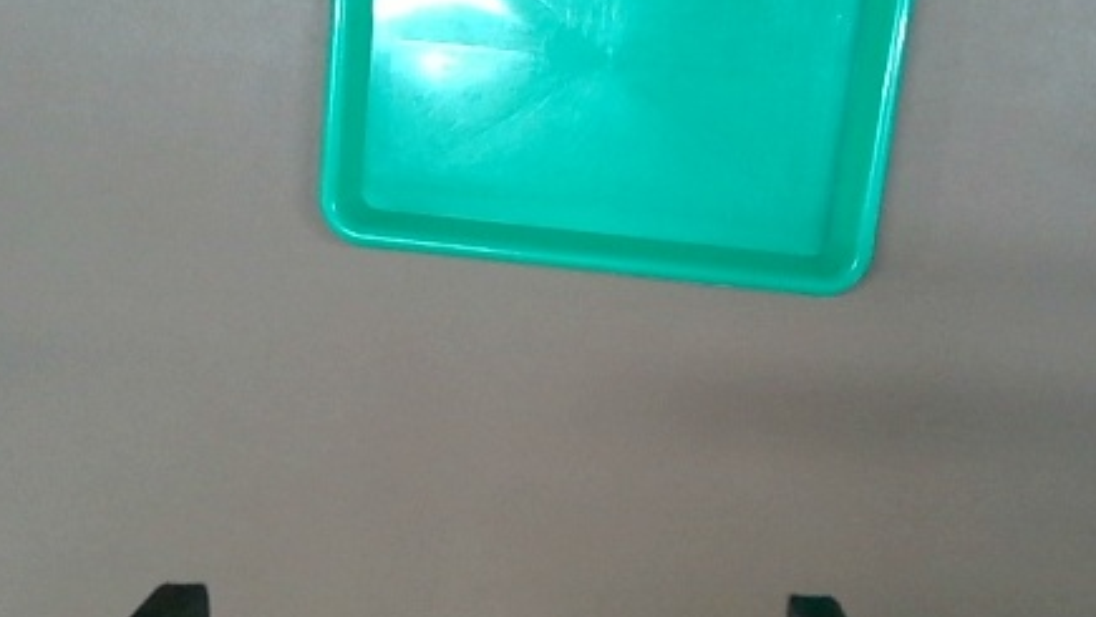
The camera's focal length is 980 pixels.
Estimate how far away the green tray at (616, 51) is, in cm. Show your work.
True size: about 33.4 cm
Edge pixels: (334, 27), (898, 80)
Size in the image = sqrt((898 - 334)^2 + (80 - 27)^2) = 566 px
Distance from the camera = focal length * true size / size in the image = 980 * 33.4 / 566 = 57.8 cm
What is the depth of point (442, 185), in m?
0.62
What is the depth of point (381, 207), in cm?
61.9
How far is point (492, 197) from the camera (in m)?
0.62
